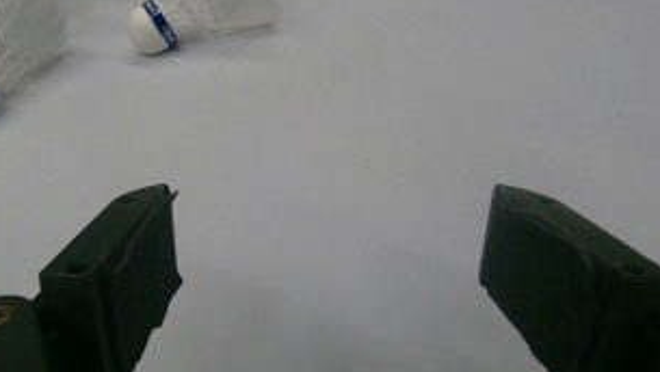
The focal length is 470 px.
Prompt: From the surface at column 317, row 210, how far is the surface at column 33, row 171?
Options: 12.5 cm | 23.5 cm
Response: 12.5 cm

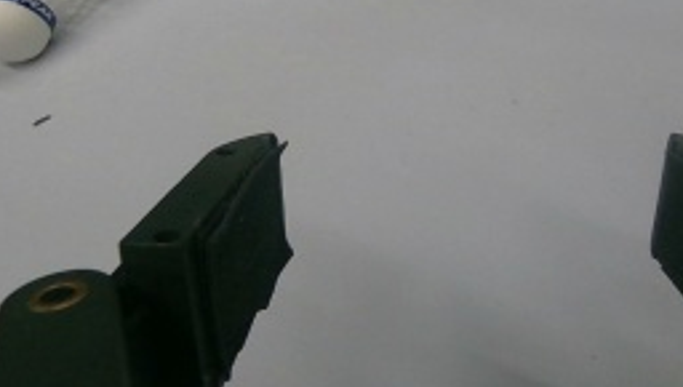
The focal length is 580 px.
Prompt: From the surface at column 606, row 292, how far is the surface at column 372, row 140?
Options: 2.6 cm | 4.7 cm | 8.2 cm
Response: 8.2 cm

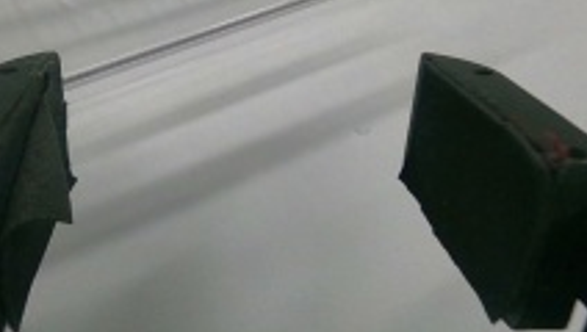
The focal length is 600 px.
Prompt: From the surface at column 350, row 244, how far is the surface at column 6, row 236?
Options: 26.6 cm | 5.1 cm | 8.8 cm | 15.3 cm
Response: 8.8 cm

